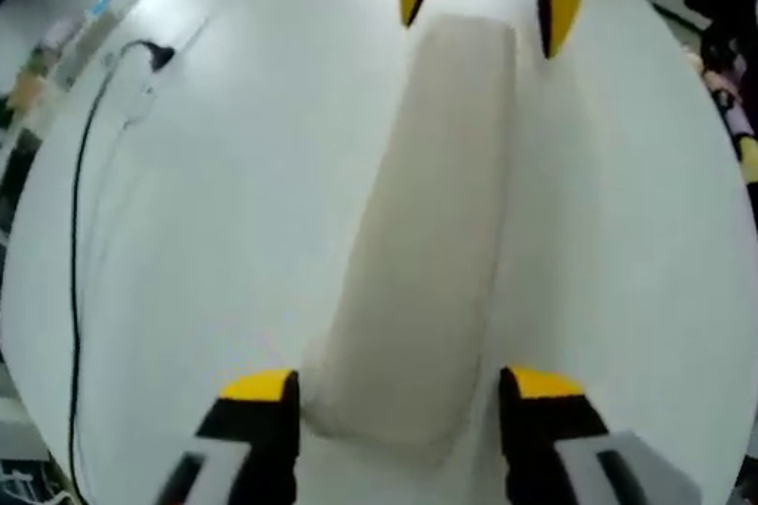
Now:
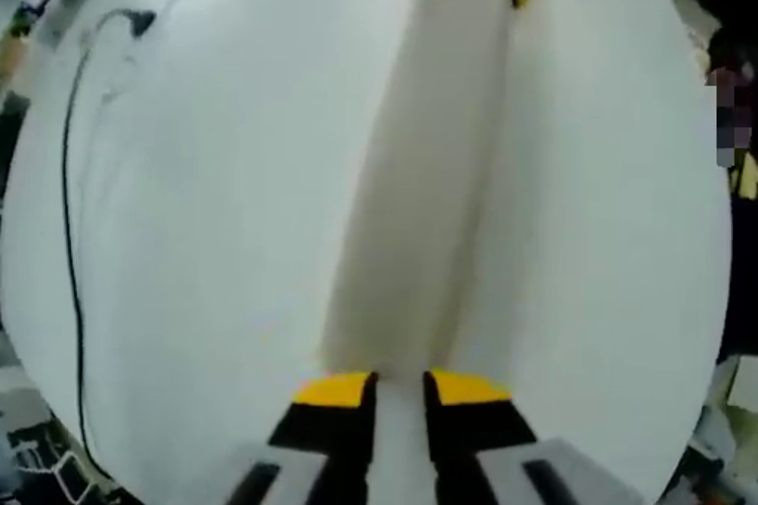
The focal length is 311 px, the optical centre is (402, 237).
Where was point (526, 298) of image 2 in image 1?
[578, 299]
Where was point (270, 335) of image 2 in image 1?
[293, 362]
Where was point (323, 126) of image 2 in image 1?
[352, 141]
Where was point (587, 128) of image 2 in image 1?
[607, 131]
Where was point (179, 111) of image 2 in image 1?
[200, 135]
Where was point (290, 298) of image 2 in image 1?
[318, 318]
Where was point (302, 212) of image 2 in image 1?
[333, 225]
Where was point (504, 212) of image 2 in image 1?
[544, 213]
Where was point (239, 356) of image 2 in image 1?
hidden
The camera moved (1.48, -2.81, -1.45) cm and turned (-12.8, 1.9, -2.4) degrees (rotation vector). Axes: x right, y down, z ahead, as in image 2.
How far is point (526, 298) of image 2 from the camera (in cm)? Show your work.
In image 1: (578, 299)
Lens distortion: too large to triangulate
Estimated depth ≈ 15.0 cm
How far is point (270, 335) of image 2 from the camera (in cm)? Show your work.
In image 1: (293, 362)
Lens distortion: too large to triangulate
Estimated depth ≈ 15.5 cm
